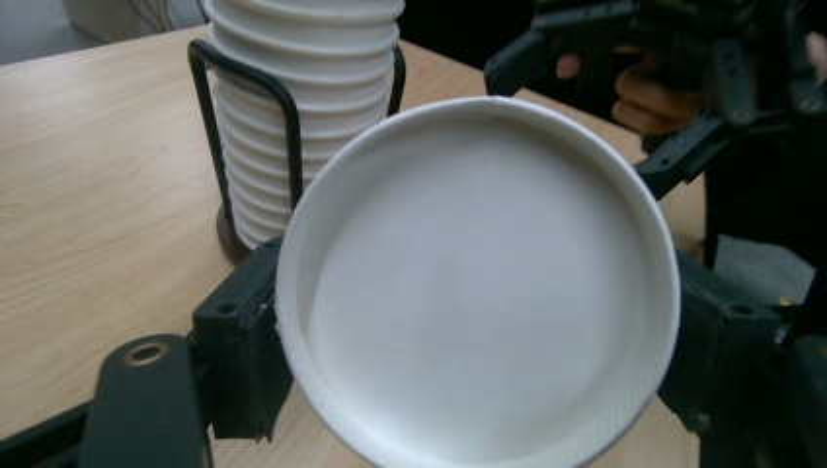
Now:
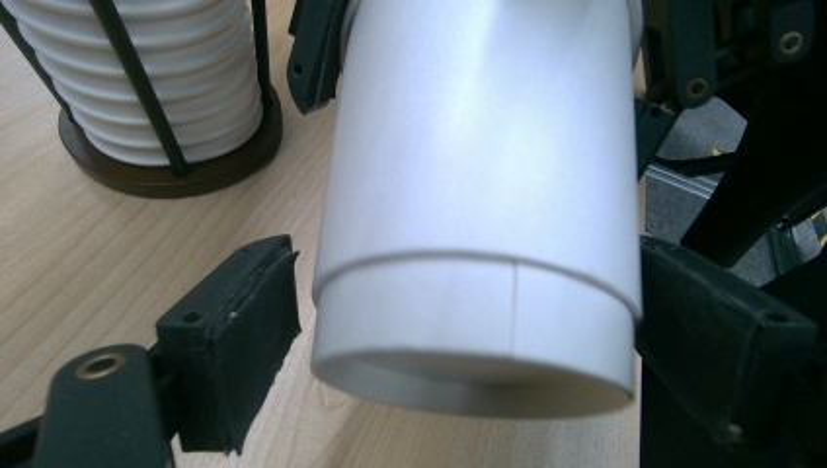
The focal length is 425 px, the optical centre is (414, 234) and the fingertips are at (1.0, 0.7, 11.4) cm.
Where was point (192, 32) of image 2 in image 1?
[345, 130]
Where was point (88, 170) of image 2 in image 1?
[229, 254]
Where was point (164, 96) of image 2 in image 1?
[308, 176]
